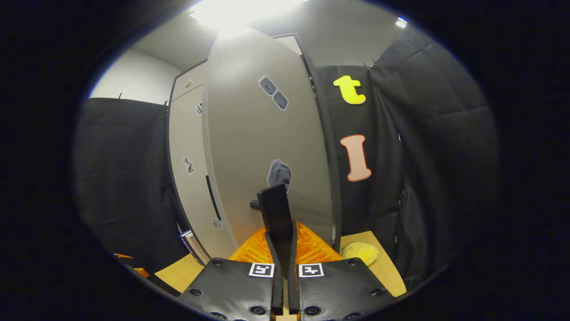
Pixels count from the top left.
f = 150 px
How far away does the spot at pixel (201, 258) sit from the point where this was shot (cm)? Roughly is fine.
49 centimetres
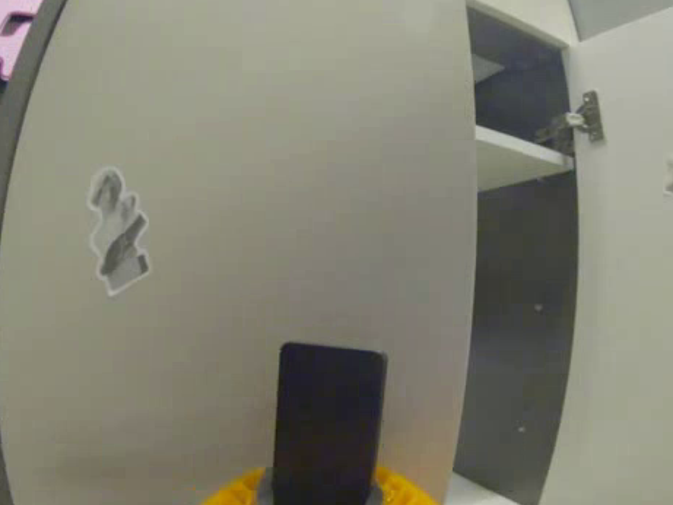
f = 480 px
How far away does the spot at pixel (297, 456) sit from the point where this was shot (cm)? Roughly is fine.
12 centimetres
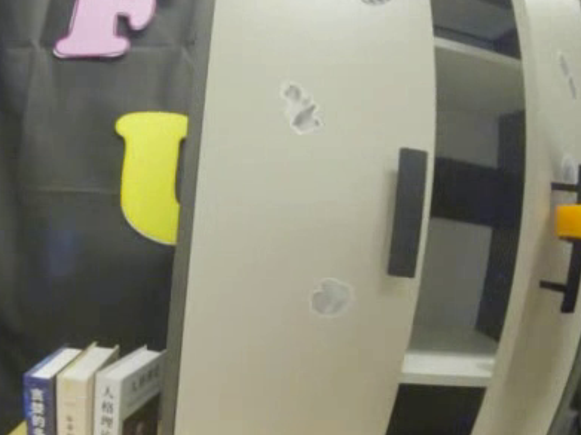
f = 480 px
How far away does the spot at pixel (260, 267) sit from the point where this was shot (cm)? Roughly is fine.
52 centimetres
